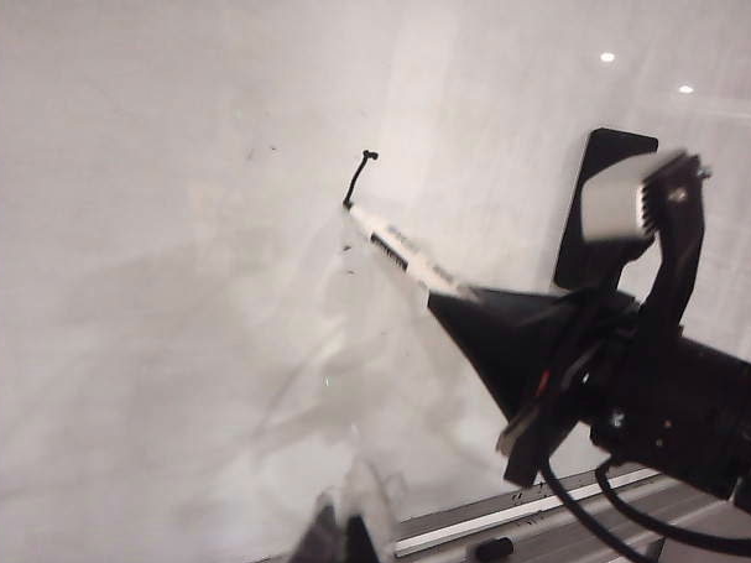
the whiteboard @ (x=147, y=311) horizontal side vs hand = Left
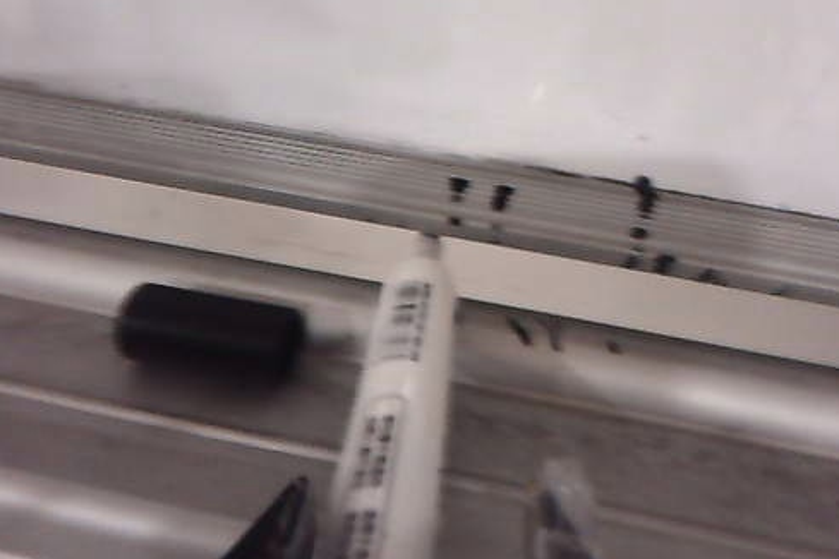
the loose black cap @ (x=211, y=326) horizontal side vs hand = Left
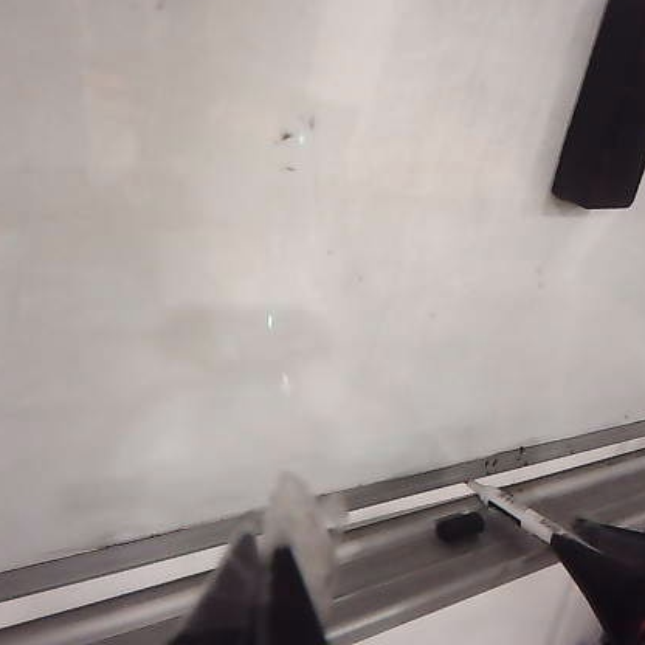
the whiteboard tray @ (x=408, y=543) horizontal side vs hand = Right
